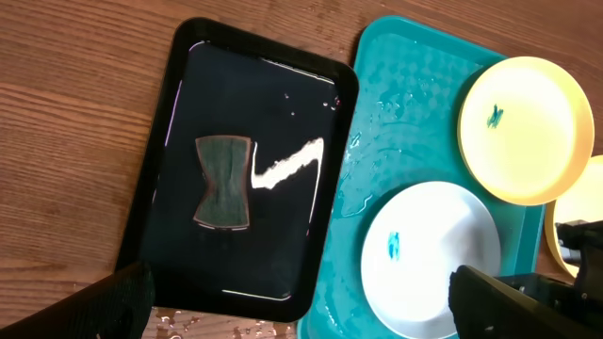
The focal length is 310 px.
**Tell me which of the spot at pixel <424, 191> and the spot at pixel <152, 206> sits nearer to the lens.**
The spot at pixel <152, 206>

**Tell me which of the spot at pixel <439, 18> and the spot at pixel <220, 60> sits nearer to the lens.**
The spot at pixel <220, 60>

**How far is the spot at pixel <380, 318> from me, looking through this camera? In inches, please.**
13.7in

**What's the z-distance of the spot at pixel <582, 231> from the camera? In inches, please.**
11.4in

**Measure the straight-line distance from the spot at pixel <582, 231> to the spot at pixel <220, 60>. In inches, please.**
15.6in

